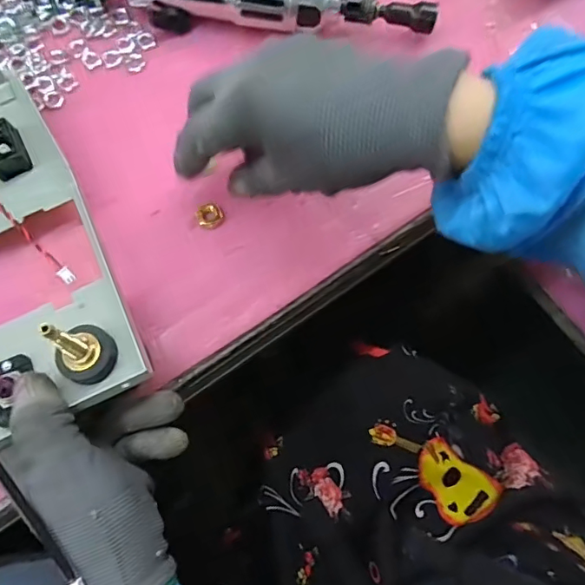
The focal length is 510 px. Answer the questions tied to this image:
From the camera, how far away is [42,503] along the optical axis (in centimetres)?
23.0

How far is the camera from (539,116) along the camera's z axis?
0.22 m

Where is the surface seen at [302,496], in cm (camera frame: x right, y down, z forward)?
(0.9, 20.5, 50.0)

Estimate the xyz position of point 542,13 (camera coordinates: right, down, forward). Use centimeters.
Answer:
(18.6, -20.8, 41.1)

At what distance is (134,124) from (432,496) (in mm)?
392

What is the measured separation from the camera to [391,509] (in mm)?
425

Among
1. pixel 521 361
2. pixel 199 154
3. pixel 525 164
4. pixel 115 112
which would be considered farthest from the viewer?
pixel 521 361

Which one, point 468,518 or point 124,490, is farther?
point 468,518

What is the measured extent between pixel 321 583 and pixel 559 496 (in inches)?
8.77

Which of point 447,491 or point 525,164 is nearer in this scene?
point 525,164

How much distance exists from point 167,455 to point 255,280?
0.407 ft

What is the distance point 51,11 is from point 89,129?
0.10m

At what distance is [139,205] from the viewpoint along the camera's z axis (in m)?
0.34

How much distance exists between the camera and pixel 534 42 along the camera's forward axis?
0.25 meters

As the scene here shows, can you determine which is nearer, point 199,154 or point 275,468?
point 199,154

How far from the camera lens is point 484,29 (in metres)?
0.40

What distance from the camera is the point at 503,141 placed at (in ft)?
0.75

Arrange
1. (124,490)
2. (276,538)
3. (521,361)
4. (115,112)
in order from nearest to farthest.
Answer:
(124,490)
(115,112)
(276,538)
(521,361)

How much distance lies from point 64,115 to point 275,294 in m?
0.20

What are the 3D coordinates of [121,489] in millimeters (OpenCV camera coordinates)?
(-87, 100, 248)

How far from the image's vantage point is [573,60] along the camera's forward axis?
0.768 ft

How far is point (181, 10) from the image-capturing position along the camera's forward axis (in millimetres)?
376

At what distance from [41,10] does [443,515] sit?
1.694 ft
